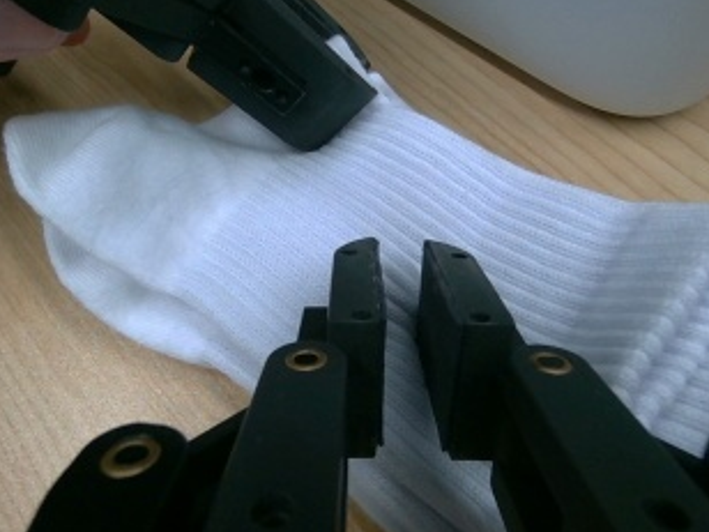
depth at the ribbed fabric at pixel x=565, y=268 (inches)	4.3
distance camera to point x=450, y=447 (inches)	3.1
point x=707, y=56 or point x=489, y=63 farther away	point x=489, y=63
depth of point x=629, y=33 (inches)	4.7
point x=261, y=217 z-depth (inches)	4.5
